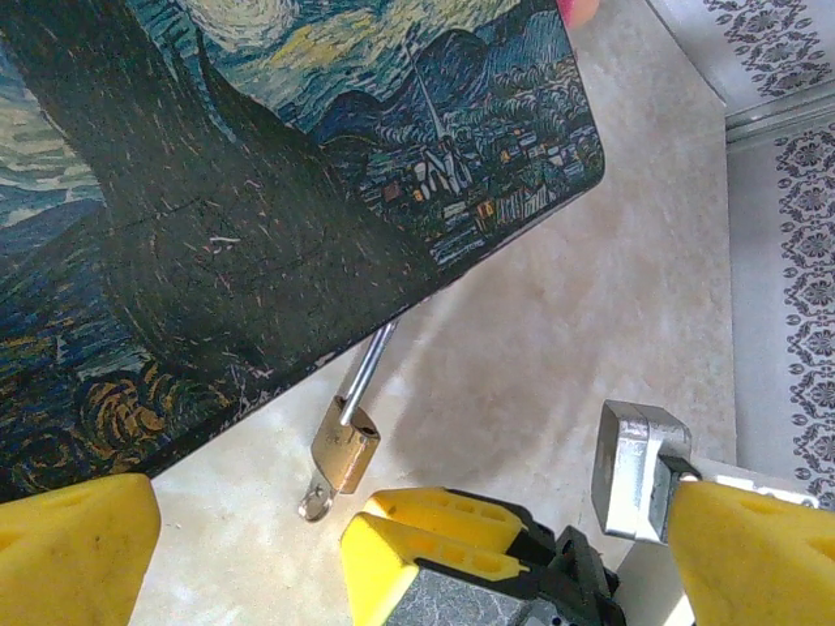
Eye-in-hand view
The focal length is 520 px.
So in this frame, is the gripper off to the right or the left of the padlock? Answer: right
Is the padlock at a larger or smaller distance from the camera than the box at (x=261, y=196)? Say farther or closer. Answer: farther
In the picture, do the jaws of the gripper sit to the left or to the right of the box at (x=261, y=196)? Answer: right
